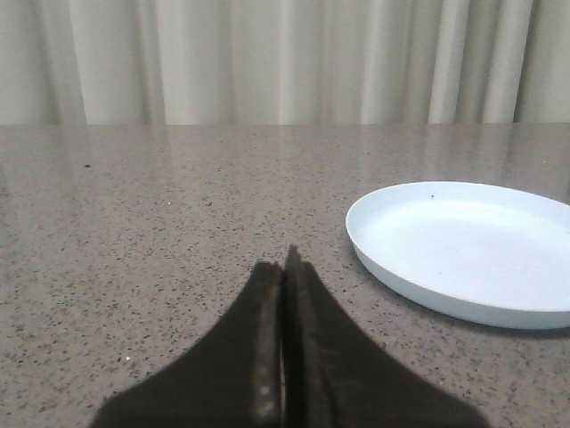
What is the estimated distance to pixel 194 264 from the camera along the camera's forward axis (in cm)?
30.2

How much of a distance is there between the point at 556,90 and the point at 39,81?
80.9cm

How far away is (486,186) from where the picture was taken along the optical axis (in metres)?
0.384

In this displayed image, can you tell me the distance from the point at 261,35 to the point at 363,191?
0.350 metres

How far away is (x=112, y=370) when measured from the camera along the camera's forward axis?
213 mm

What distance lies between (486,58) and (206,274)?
59.5 cm

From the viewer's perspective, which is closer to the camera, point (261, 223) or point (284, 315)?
point (284, 315)

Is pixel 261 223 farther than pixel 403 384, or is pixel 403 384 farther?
pixel 261 223

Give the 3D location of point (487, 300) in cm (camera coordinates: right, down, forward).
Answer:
(12.1, 6.3, 26.4)

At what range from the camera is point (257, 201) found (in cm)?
40.7

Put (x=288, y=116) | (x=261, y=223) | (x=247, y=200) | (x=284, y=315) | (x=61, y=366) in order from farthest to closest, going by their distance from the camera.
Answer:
(x=288, y=116)
(x=247, y=200)
(x=261, y=223)
(x=61, y=366)
(x=284, y=315)

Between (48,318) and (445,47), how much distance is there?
626 millimetres

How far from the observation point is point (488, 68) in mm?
686

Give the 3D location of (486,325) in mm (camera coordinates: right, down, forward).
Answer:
(111, 72, 243)

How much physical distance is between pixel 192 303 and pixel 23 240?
0.168 meters

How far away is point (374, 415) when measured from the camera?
2.30 inches

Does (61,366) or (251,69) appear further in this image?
(251,69)

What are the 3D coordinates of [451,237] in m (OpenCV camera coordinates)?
(0.127, 0.033, 0.337)

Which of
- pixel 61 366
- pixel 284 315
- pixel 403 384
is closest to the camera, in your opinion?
pixel 403 384

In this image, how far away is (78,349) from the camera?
226 millimetres

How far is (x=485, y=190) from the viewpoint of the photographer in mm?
382

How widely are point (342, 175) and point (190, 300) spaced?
25.5 centimetres

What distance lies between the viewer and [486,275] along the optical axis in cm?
28.8
